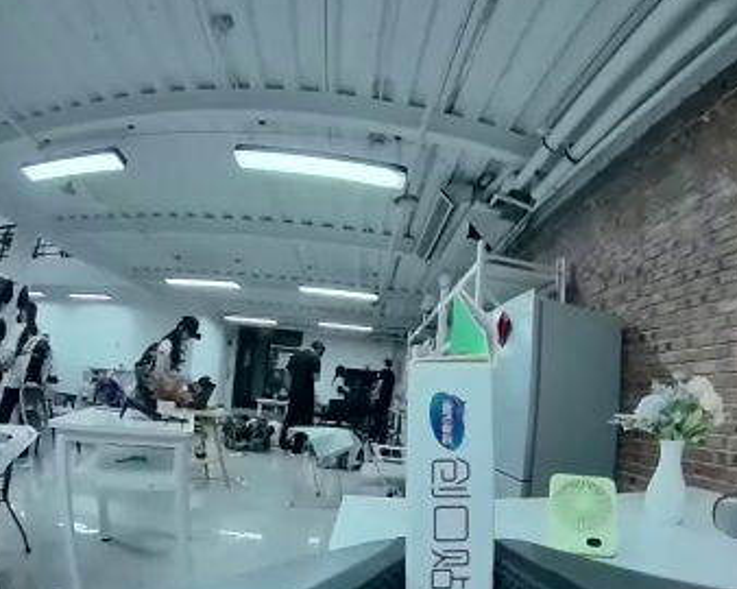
**From the camera's point of view, which is nearer: the spot at (317, 112) or the spot at (735, 435)?**
The spot at (735, 435) is closer to the camera.

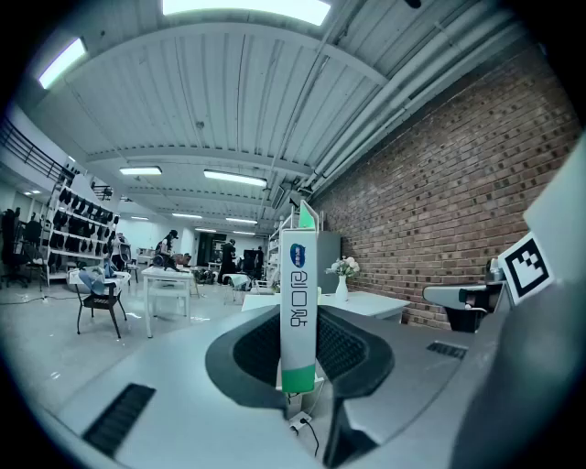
**From the camera's point of view, which is nearer: the spot at (373, 300) or the spot at (257, 154)?**
The spot at (373, 300) is closer to the camera.

